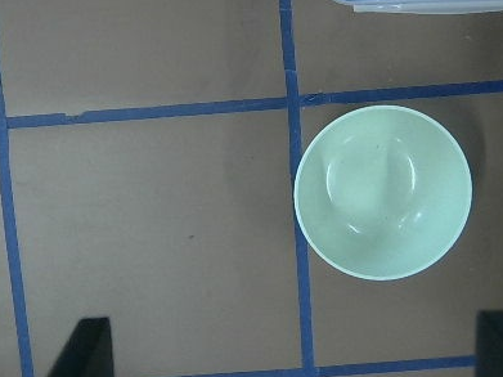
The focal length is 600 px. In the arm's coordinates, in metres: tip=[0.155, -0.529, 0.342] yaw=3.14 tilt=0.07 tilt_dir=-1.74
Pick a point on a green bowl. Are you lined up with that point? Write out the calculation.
Green bowl: at (385, 179)
Where the gripper would land: (259, 168)
Error right in the image ≈ 0.104 m
Error up in the image ≈ -0.011 m
Image right, in the arm's axes = (cos(yaw), sin(yaw)) = (cos(3.14), sin(3.14)) = (-1.000, 0.002)
Image up, in the arm's axes = (-sin(yaw), cos(yaw)) = (-0.002, -1.000)
Move = error right × image right + error up × image up = 0.104 × (-1.000, 0.002) + (-0.011) × (-0.002, -1.000) = (-0.104, 0.011) m
Goal = tip + move = (0.155, -0.529) + (-0.104, 0.011) = (0.051, -0.518) m
Distance to move = √((-0.104)² + 0.011²) = 0.105 m
Lined up (within 0.02 m)? 0.105 ≥ 0.02, so no
